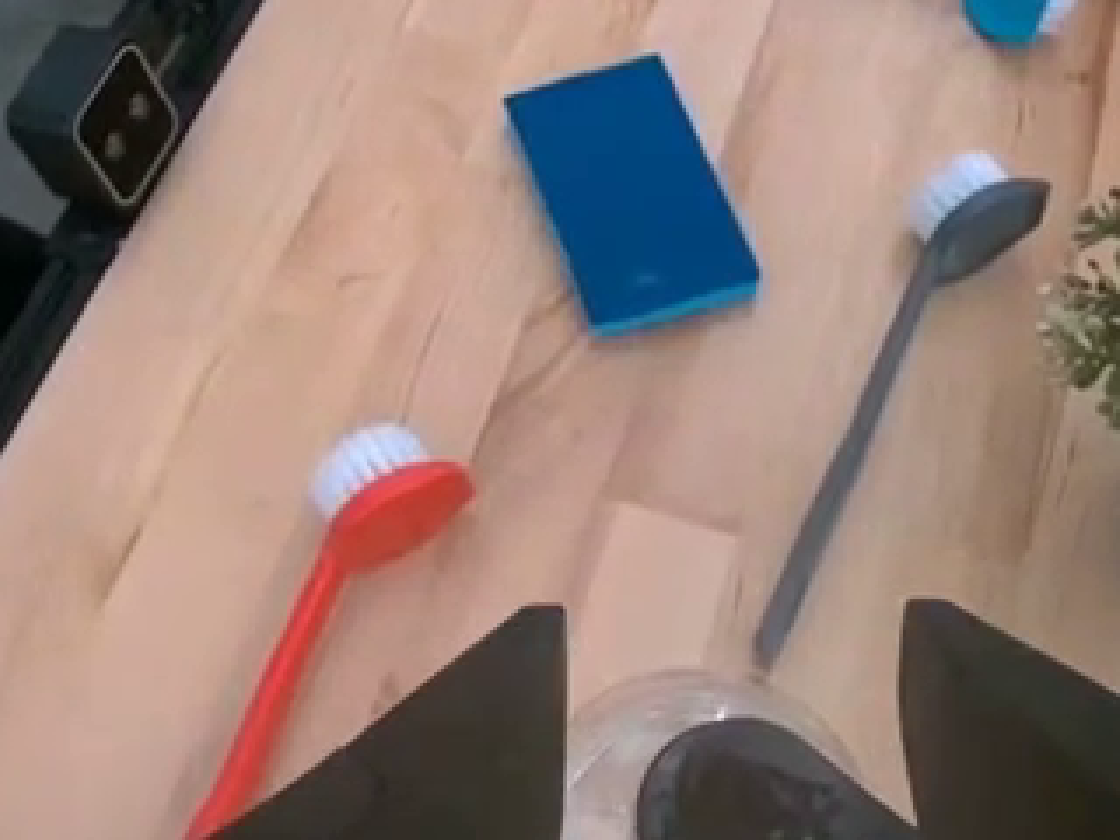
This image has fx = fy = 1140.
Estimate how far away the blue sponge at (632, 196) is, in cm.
42.8
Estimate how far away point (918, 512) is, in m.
0.38
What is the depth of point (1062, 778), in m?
0.07
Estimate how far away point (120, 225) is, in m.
0.41
